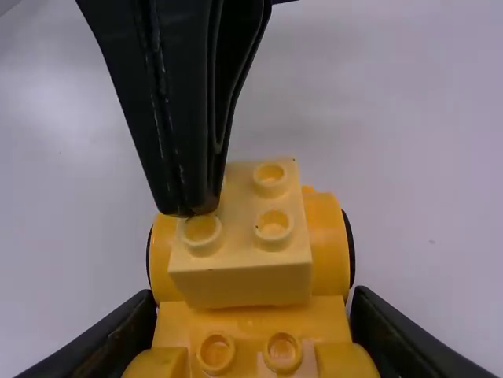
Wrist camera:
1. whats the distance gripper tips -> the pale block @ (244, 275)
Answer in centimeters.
2.8cm
